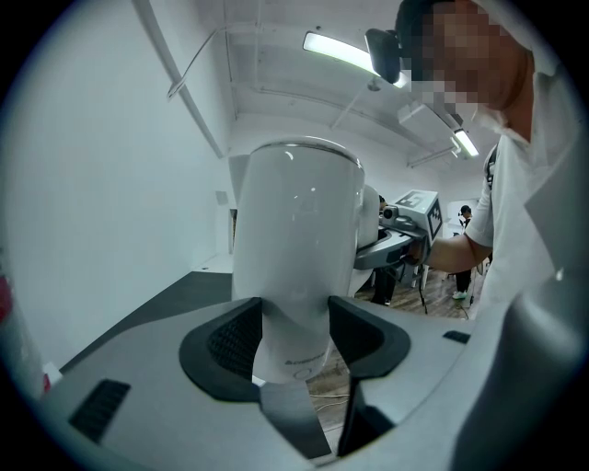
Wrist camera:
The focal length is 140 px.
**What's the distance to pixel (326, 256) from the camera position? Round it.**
From the viewpoint of this photo, pixel (326, 256) is 0.1 m away.

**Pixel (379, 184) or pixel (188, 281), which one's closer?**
Of pixel (188, 281) and pixel (379, 184), the lower depth value goes to pixel (188, 281).

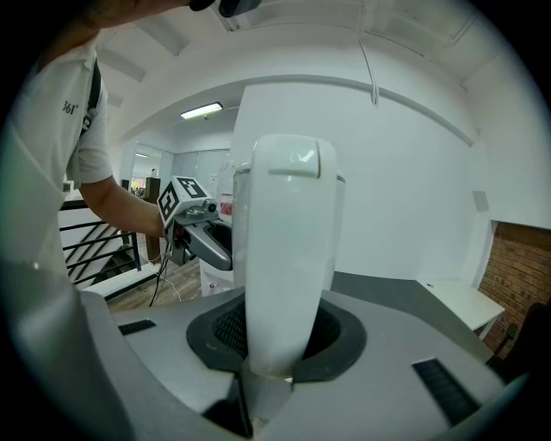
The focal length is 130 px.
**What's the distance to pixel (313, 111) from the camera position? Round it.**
From the viewpoint of this photo, pixel (313, 111) is 0.7 m away.

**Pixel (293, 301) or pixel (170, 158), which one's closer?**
Of pixel (170, 158) and pixel (293, 301), the lower depth value goes to pixel (293, 301).

